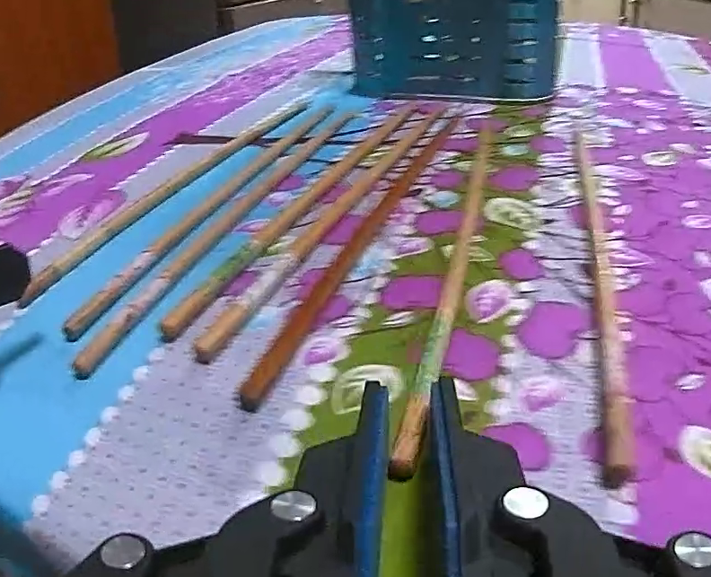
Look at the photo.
Measured from the camera, pixel <24, 410> is 147 mm away.
Measured from the camera, pixel <224, 268> is 195 mm away.
Measured from the camera, pixel <674, 472> is 109 mm away.
Measured from the camera, pixel <692, 17> is 1287 mm away.
Measured from the camera, pixel <322, 197> is 242 mm away.
Measured from the camera, pixel <489, 108> is 333 mm away.
